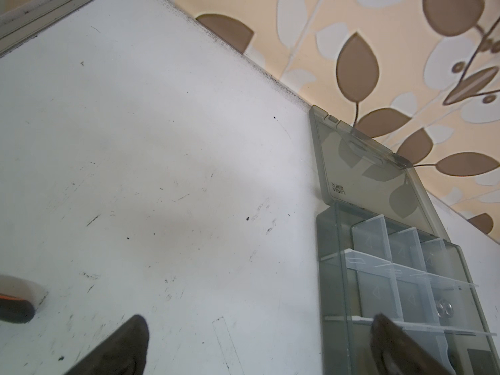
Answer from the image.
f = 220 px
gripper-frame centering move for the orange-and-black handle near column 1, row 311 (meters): 0.17 left, then 0.04 down
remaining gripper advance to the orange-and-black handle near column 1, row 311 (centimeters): 4
